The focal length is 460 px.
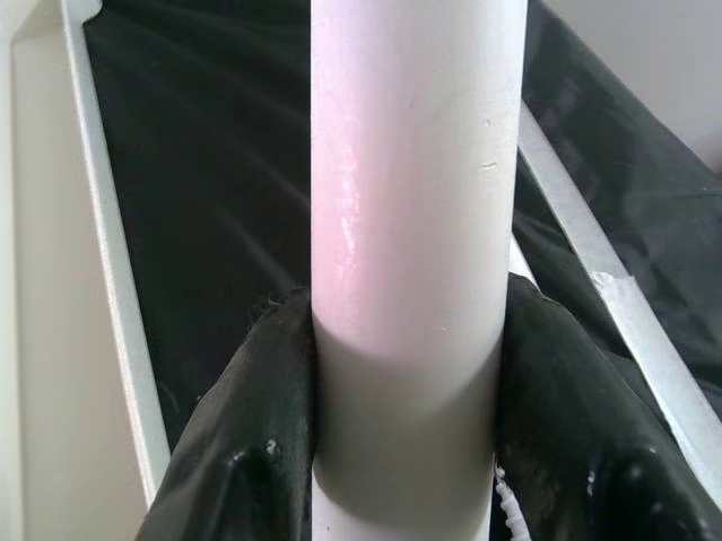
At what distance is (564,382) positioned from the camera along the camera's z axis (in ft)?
0.202

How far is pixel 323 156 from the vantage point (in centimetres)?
7.1

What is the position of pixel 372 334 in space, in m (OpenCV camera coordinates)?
(0.002, 0.009, 0.068)

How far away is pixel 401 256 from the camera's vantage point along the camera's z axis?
2.56 inches

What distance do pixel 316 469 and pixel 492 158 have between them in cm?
5.9

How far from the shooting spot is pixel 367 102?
0.063m

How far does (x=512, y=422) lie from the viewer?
70 mm

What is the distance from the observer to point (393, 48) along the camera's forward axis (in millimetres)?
61

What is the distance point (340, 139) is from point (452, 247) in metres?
0.023

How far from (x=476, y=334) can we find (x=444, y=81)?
0.120 ft

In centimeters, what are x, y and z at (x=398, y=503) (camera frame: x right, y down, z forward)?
(0.6, 3.8, 7.4)

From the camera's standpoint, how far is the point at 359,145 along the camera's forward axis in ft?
0.213

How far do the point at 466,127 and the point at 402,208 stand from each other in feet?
0.047

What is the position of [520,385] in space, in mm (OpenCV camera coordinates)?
(24, 17, 68)

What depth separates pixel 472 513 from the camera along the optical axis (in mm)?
79

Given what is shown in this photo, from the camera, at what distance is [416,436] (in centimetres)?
7.1

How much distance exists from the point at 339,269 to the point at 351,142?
0.019 metres
